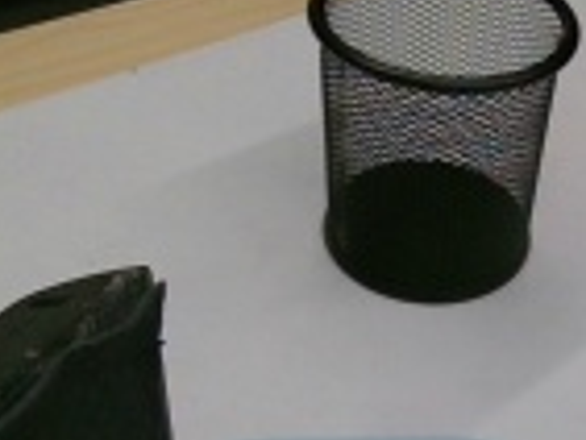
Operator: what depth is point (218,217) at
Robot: The range from the camera to point (218,217) is 0.381m.
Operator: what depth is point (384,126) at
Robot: The range from the camera to point (384,126) is 0.295m.
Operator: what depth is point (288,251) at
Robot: The range from the camera to point (288,251) is 0.365m.
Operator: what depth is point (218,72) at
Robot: The range from the camera to point (218,72) is 0.464m.
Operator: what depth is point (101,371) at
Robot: The range from the camera to point (101,371) is 0.089m.
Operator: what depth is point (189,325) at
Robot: The range from the camera to point (189,325) is 0.335m.
